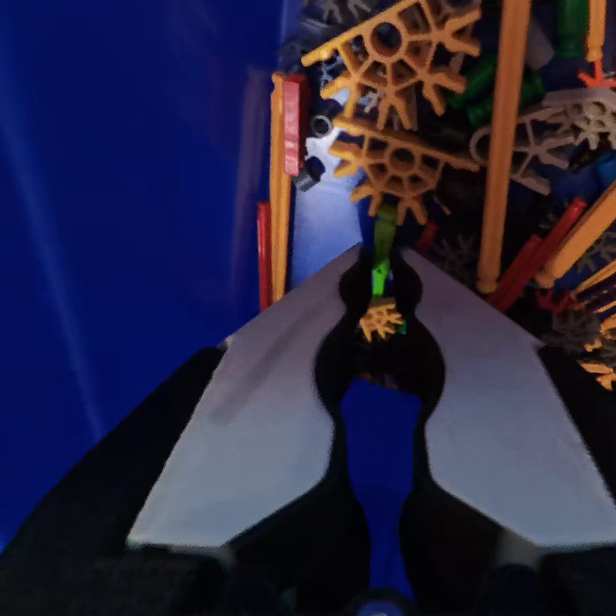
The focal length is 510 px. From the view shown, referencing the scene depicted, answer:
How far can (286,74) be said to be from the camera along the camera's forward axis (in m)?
0.123

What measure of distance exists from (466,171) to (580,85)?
0.031 m

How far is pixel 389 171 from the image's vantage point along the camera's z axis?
12.4cm

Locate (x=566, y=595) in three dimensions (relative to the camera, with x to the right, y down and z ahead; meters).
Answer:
(0.030, 0.033, 0.054)

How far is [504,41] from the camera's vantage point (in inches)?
3.67

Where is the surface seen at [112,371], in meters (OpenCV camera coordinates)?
(-0.036, 0.012, 0.105)

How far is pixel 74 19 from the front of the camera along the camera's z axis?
6.7 cm

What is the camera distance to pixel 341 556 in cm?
14.0

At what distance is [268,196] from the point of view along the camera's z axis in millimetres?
150

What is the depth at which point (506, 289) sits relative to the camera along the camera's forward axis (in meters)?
0.133

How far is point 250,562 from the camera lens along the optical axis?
6.5cm
